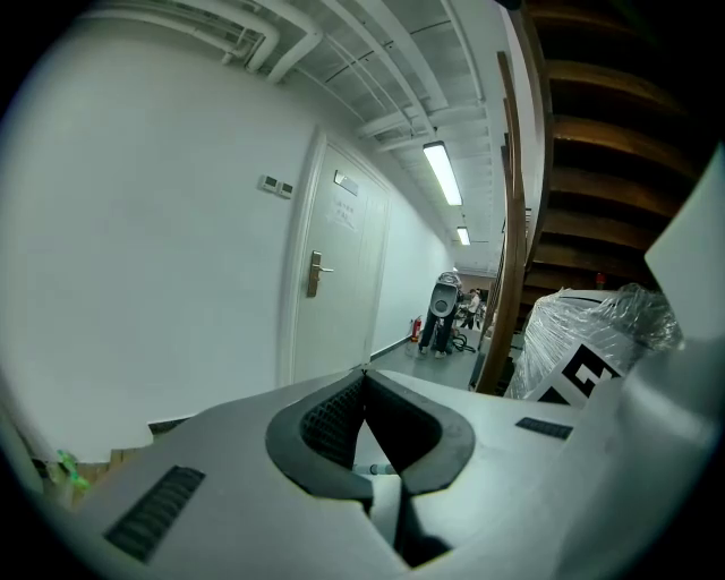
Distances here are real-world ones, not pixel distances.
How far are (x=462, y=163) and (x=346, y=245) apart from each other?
2.114 m

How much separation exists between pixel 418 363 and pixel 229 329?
2.455 metres

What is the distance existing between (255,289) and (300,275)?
0.362 metres

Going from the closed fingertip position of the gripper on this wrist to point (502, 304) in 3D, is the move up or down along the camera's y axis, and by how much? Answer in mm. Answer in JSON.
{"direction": "down", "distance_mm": 72}

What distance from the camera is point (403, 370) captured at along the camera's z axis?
84.83 inches

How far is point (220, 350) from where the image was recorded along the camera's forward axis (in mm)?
871

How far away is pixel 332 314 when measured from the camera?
1629mm

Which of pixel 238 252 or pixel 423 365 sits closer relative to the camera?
pixel 238 252

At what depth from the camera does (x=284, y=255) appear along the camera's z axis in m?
1.162

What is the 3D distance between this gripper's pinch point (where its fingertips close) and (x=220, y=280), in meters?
1.126

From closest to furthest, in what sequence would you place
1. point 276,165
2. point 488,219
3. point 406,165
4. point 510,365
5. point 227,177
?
point 227,177 → point 276,165 → point 510,365 → point 406,165 → point 488,219

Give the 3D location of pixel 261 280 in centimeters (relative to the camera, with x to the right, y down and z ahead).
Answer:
(-68.2, -6.2, 105.1)

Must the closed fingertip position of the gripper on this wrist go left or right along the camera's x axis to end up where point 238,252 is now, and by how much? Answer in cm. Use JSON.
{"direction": "left", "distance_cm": 76.9}

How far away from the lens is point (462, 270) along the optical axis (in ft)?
15.150

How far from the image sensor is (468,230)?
4279mm

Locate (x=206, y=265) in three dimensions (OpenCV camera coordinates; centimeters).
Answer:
(-88.3, -13.6, 76.7)

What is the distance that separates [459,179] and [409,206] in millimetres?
967

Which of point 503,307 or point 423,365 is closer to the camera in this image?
point 503,307

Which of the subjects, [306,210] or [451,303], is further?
[451,303]

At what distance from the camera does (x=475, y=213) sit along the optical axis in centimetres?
327.4

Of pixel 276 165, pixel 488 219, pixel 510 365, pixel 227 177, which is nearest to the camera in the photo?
pixel 227 177

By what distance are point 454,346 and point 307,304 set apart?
10.113ft

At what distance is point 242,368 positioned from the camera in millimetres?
998

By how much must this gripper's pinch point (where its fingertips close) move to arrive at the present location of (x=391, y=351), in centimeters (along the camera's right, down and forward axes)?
(46.6, 98.3, 262.2)

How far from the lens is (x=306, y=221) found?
1224mm

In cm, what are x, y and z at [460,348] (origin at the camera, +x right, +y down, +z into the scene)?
(196.8, 118.8, 308.5)

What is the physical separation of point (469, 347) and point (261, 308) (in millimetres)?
3760
